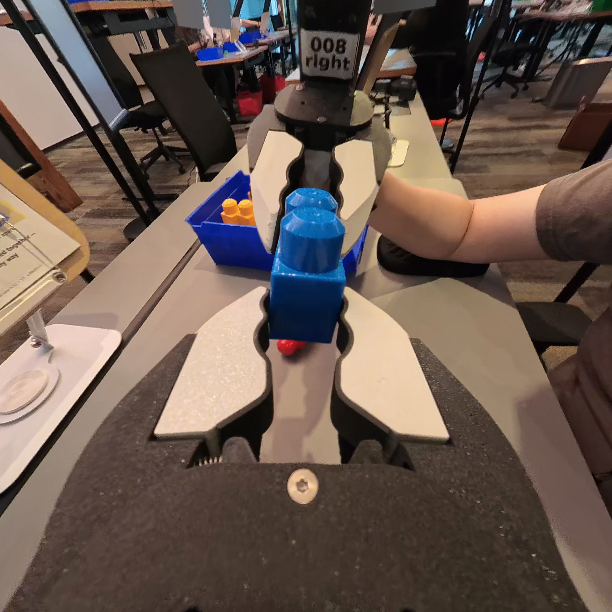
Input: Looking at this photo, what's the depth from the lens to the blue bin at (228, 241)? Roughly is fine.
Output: The camera is 45 centimeters from the blue bin at (228, 241).
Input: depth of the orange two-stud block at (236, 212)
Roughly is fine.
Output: Roughly 48 centimeters from the viewpoint.
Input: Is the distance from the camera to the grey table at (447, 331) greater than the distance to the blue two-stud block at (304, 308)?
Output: Yes.
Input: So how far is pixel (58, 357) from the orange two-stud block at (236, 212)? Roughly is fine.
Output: Around 37 centimeters.
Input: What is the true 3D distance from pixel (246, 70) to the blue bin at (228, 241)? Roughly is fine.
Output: roughly 483 centimeters
